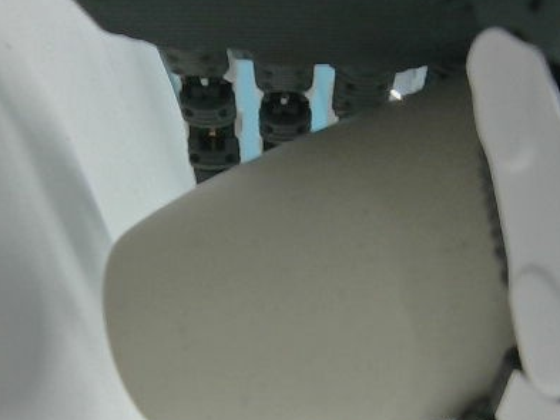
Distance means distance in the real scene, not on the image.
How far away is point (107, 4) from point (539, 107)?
54 mm

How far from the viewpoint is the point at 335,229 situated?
10.7 cm

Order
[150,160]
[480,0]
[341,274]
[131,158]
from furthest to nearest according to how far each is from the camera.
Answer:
[150,160]
[131,158]
[341,274]
[480,0]

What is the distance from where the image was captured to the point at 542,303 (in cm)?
8.0

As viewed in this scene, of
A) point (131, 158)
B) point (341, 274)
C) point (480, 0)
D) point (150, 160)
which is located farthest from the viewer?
point (150, 160)

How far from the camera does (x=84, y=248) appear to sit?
0.246m

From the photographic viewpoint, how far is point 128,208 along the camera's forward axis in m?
0.307

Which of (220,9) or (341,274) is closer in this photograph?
(220,9)

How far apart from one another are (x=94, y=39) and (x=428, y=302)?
0.910 ft

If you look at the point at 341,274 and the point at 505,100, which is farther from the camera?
the point at 341,274

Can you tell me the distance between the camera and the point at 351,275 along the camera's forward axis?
0.106 metres

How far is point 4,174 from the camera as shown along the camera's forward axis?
204 mm

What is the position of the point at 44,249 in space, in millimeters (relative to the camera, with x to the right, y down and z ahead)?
(-76, 13, 214)

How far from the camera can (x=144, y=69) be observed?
1.347ft

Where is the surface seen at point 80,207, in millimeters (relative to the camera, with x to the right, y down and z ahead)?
(-76, -1, 253)

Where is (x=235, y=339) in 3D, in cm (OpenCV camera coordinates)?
(-0.8, 2.3, 11.7)

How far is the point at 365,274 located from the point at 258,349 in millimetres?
25

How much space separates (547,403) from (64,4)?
0.281 m

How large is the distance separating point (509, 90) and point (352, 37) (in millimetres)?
23

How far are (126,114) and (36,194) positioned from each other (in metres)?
0.133

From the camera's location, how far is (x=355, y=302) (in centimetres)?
10.6

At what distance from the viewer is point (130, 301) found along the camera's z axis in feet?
0.430

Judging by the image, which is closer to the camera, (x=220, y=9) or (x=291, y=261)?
(x=220, y=9)
